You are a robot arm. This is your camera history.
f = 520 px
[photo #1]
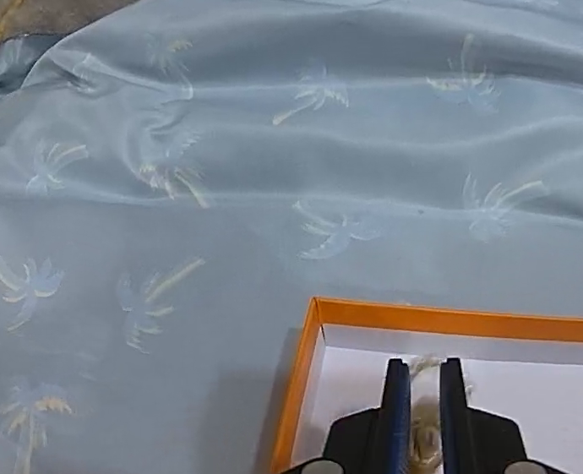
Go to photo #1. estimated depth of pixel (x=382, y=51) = 26cm
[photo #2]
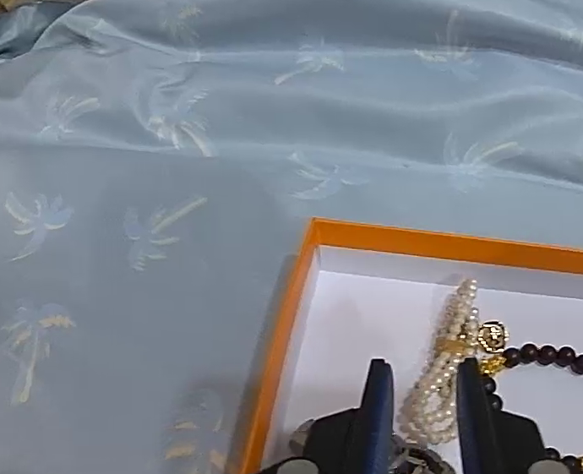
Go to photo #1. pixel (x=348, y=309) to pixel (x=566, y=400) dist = 9cm
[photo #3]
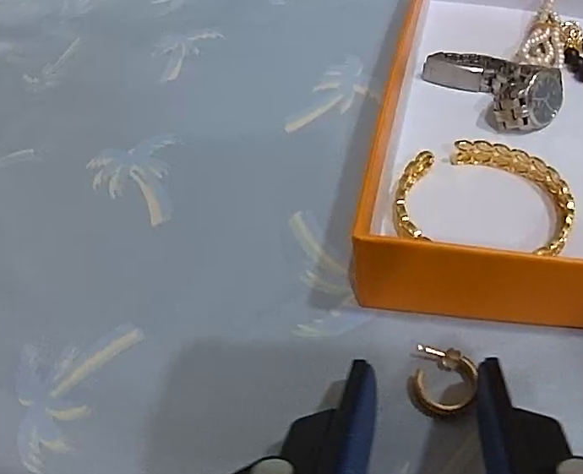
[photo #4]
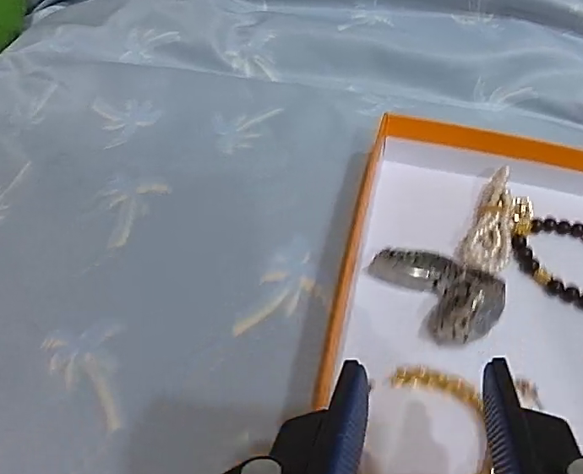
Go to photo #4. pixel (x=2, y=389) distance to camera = 19cm
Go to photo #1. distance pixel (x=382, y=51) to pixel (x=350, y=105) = 3cm
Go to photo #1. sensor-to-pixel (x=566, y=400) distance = 17cm
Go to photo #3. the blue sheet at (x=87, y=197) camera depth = 19cm
